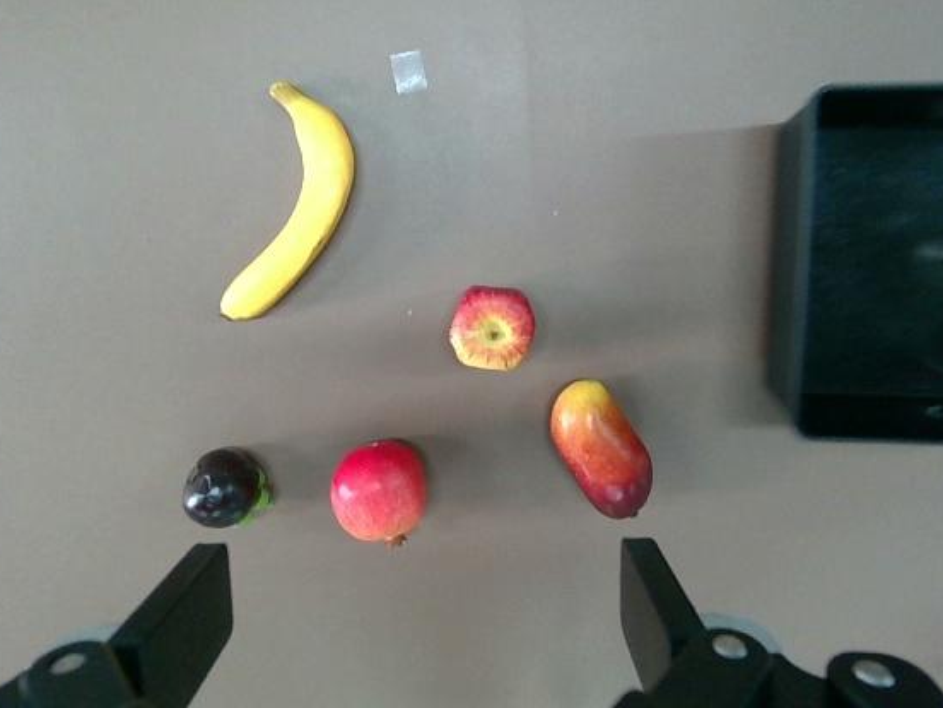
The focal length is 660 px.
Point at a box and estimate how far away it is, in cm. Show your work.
Pixel: (902, 265)
Edge pixels: (889, 86), (889, 440)
Size in the image = 440 - 86 = 354 px
Physical size ≈ 27.8 cm
Distance from the camera = focal length * physical size / size in the image = 660 * 27.8 / 354 = 51.8 cm
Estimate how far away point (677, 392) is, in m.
0.565
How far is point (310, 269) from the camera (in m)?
0.544
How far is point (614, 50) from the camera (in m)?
0.512
